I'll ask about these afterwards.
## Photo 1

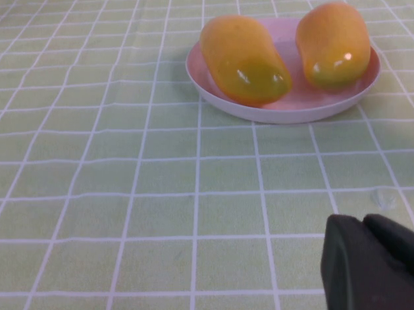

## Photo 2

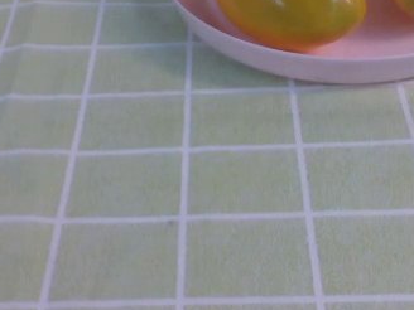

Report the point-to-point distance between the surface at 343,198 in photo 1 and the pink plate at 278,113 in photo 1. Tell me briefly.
It comes to 9.2 centimetres.
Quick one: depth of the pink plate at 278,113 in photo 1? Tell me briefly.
About 33.5 centimetres from the camera.
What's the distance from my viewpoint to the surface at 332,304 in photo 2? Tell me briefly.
Somewhere near 26.0 centimetres.
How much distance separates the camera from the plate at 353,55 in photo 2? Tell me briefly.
It's 36.5 centimetres away.
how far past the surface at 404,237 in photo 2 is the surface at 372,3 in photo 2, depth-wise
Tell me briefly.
My estimate is 11.5 centimetres.
